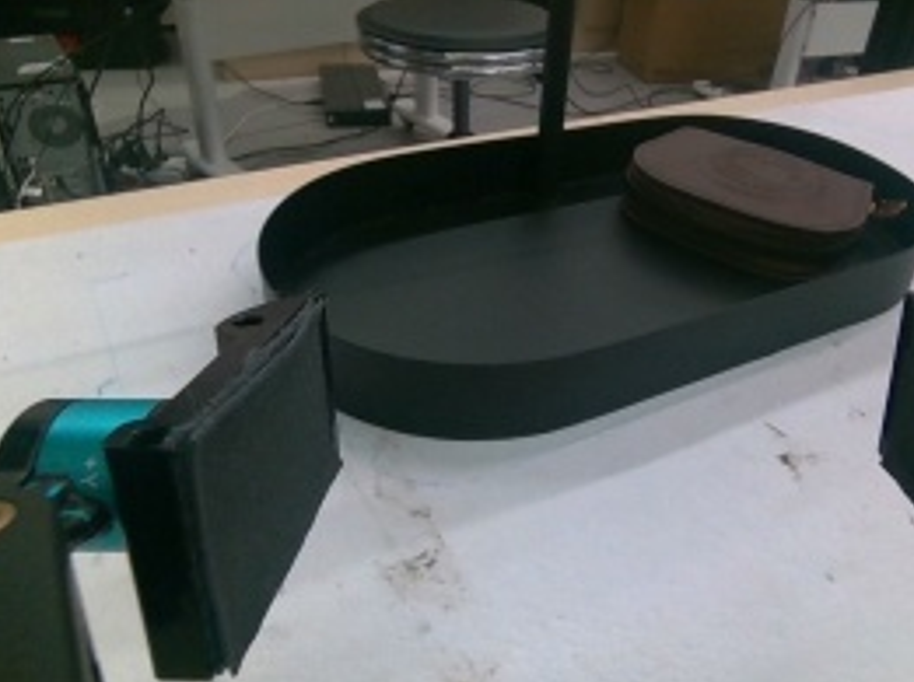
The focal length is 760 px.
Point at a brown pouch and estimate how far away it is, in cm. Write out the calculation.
Position in the image: (737, 201)
Endpoints: (631, 162), (851, 242)
Size in the image = √((851 − 631)² + (242 − 162)²) = 234 px
Physical size ≈ 10.2 cm
Depth = focal length × physical size ÷ size in the image = 760 × 10.2 ÷ 234 = 33.1 cm
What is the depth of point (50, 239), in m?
0.316
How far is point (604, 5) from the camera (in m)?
2.671
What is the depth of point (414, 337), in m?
0.278
